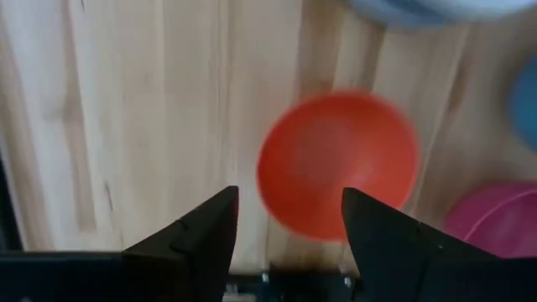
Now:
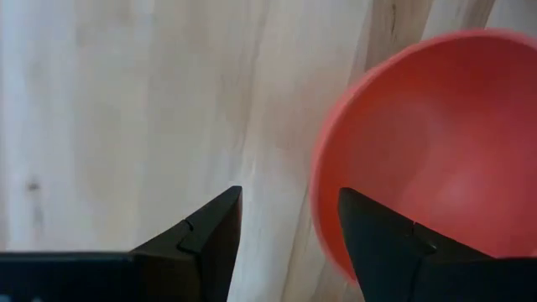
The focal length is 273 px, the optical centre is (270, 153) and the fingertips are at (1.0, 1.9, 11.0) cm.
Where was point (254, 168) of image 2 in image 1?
[236, 160]
